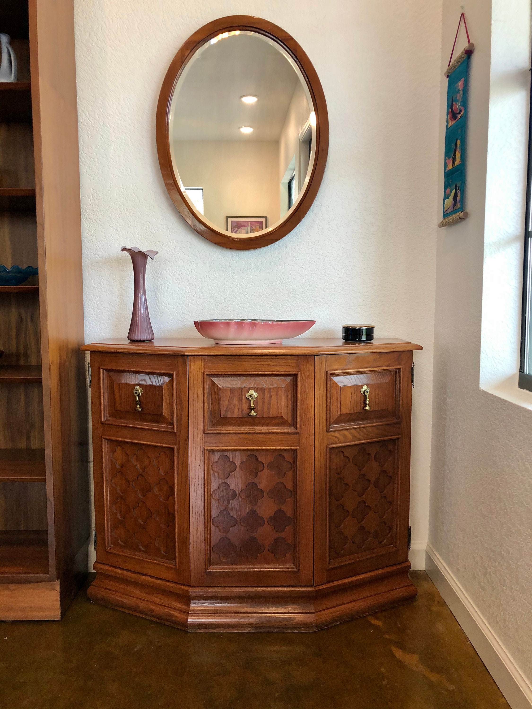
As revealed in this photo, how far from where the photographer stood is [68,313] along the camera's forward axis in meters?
2.03

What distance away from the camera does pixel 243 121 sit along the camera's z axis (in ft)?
7.00

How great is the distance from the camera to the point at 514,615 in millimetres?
1499

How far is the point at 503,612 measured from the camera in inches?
61.7

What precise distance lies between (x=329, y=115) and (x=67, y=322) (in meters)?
1.37

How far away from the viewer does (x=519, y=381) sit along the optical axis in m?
1.70

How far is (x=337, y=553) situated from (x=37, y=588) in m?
1.11

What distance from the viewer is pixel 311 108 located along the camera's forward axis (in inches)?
83.8

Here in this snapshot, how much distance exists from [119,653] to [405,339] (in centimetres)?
161

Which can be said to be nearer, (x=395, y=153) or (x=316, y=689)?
(x=316, y=689)

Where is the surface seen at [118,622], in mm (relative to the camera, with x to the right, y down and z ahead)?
(-537, 979, 1891)

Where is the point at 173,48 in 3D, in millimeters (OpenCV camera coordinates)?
(-380, -1254, 2121)

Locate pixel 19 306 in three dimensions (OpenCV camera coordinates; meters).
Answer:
(-1.04, -0.20, 2.19)

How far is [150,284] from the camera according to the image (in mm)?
2219

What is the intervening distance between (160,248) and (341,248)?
0.77 m

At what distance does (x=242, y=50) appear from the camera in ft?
6.90

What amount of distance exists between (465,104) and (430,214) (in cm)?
46

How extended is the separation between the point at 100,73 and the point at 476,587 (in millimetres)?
2426

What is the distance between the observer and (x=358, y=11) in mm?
2131

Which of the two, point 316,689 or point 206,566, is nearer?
point 316,689

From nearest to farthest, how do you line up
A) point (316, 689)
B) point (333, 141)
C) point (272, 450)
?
point (316, 689) → point (272, 450) → point (333, 141)

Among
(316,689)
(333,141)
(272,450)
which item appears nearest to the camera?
(316,689)

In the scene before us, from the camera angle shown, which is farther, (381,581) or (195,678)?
(381,581)
